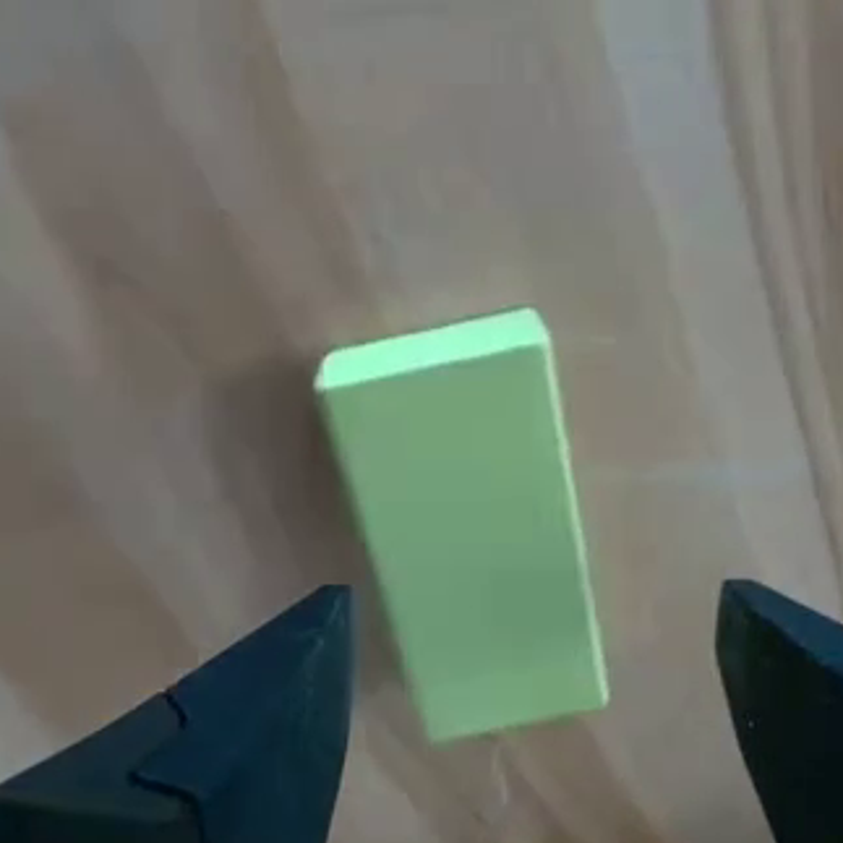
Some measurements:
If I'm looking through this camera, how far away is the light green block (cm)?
11.1 cm
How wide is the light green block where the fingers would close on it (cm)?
3.0 cm
